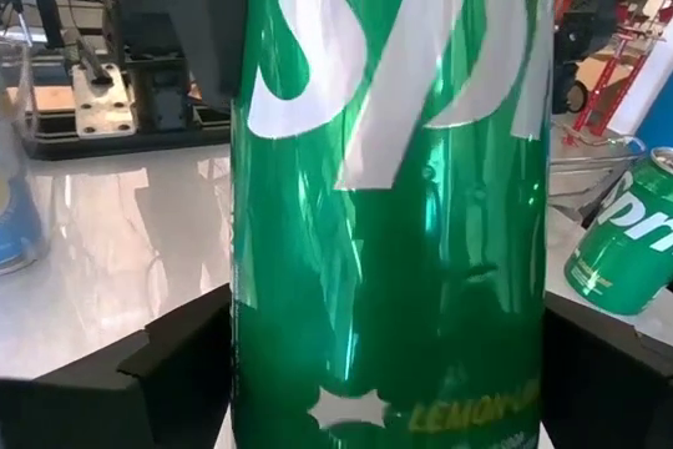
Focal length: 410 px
Along the camera's viewing axis, the green can at (x=669, y=206) is 257 mm out.
From the hand's current position, the green can at (x=669, y=206) is to the right.
